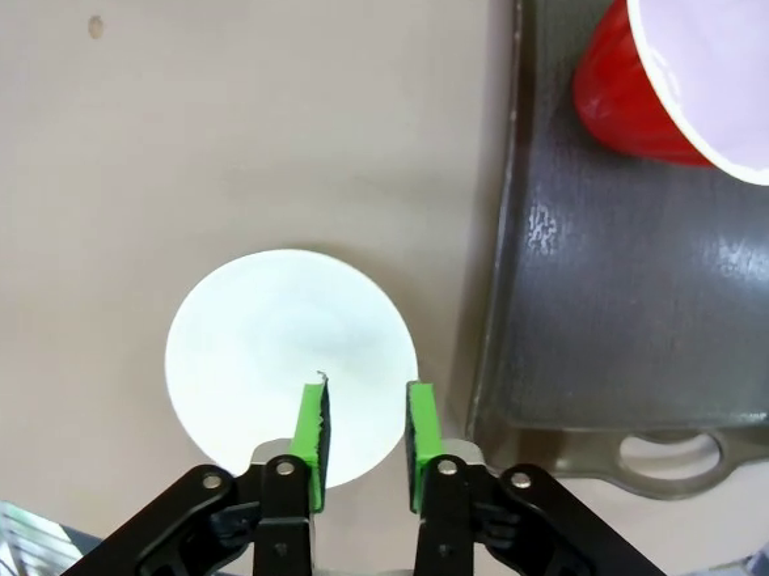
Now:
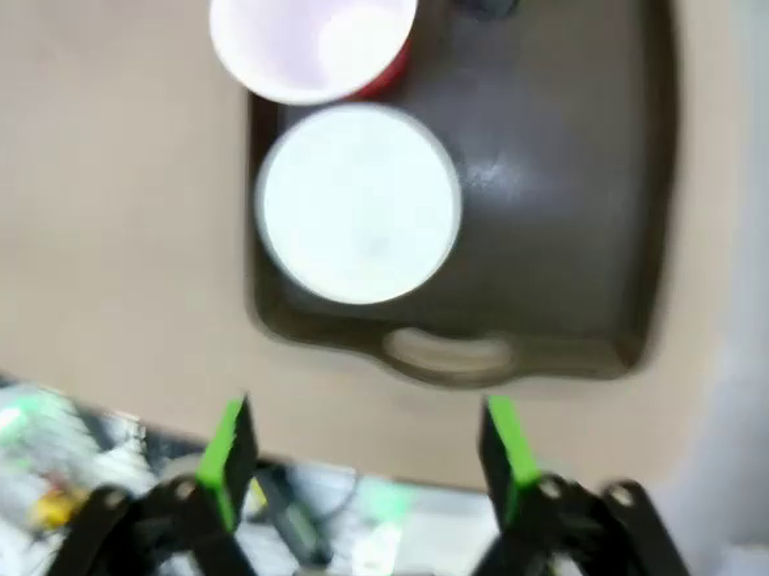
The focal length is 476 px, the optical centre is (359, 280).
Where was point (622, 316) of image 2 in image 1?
out of view
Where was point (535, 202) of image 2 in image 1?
[758, 290]
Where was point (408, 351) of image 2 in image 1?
[634, 463]
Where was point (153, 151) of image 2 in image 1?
[286, 187]
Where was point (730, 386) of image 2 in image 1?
out of view
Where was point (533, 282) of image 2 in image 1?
[744, 372]
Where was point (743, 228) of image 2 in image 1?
out of view
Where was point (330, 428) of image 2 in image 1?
hidden
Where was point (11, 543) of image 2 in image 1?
out of view
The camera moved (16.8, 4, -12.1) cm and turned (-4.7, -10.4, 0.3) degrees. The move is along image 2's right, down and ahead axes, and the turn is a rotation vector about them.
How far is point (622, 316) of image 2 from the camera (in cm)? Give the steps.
Same point in image 1: out of view, so can't triangulate
Depth by eye ≈ 30.1 cm
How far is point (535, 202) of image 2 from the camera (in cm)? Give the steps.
Same point in image 1: (758, 290)
Lens distortion: too large to triangulate
Depth by eye ≈ 29.4 cm
